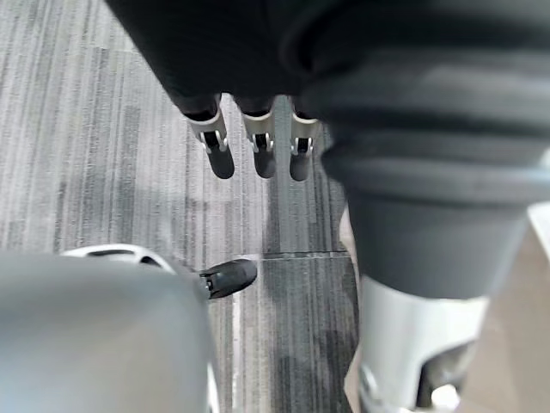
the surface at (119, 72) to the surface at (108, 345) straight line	60 cm
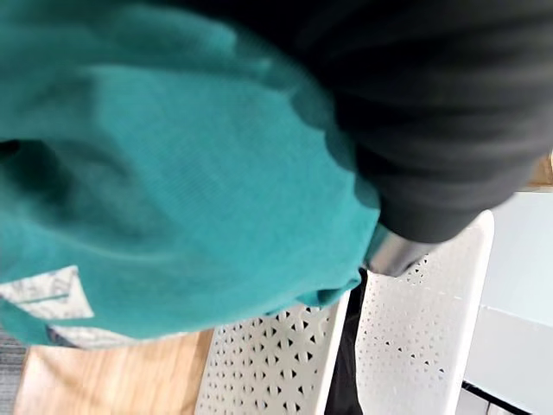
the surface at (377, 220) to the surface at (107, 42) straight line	7 cm
